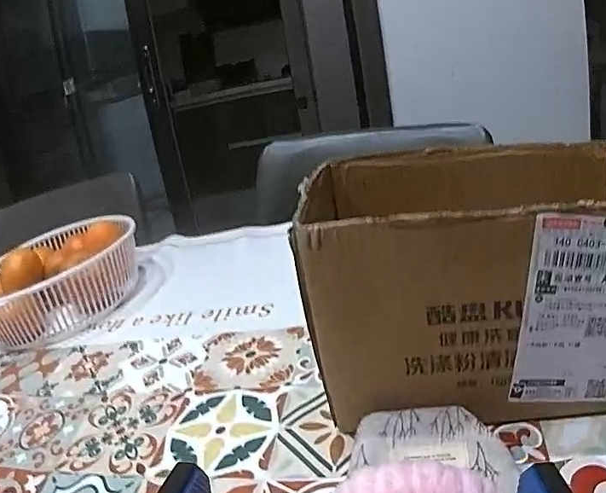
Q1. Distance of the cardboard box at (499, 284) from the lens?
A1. 10.6 inches

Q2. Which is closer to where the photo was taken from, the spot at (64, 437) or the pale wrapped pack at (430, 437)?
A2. the pale wrapped pack

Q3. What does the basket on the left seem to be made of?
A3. It seems to be made of plastic.

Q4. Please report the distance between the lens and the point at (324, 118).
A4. 67.4 inches

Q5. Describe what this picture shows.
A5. A table with a colourful cloth holds a basket of orange fruit, an open brown box with a white label, a pale pack with a branch design and something pink and fuzzy, with chairs and dark-framed doors behind.

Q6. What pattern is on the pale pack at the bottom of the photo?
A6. Dark bare branches

